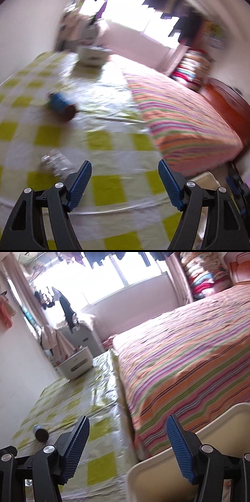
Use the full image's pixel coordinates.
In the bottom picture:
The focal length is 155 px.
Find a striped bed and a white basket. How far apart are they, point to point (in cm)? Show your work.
Striped bed: at (227, 367), depth: about 32.5 cm
White basket: at (76, 363), depth: about 79.4 cm
Difference in the image plane: about 52.4 cm
Depth difference = 79.4 - 32.5 = 46.9 cm
Distance = sqrt(difference in the image plane^2 + depth difference^2) = sqrt(52.4^2 + 46.9^2) = 70.3 cm
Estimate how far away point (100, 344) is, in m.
2.370
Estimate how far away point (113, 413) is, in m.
0.348
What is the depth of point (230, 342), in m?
0.346
